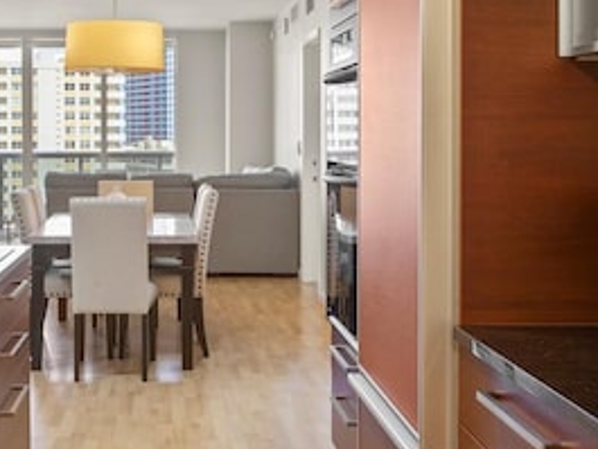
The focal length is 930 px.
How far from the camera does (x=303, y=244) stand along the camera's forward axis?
841 cm

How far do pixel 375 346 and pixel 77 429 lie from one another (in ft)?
6.80

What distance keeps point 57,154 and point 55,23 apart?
167 centimetres

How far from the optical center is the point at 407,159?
87.4 inches

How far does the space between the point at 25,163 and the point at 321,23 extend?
18.6 ft

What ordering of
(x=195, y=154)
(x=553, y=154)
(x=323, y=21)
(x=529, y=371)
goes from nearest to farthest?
(x=529, y=371) < (x=553, y=154) < (x=323, y=21) < (x=195, y=154)

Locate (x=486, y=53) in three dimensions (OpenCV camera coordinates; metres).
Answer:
(0.41, -0.38, 2.07)

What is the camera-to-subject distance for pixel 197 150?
12.0 meters

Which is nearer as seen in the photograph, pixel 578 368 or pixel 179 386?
pixel 578 368

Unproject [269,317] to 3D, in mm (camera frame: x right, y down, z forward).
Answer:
(-224, 666, 6856)

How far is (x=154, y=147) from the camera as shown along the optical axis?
11.9 metres

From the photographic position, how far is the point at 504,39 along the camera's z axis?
2.08 meters

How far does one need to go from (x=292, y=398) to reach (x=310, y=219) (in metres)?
3.51

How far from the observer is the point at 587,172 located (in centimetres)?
213

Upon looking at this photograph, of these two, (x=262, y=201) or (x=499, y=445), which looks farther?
(x=262, y=201)

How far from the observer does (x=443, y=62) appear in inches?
81.2

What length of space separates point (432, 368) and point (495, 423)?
0.27m

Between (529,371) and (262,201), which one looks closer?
(529,371)

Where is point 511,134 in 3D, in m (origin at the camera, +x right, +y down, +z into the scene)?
(0.46, -0.20, 2.10)

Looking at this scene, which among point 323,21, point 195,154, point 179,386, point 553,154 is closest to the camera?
point 553,154

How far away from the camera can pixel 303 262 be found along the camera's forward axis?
8.44 m

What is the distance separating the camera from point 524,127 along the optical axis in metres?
2.10

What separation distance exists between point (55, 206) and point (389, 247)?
587 cm
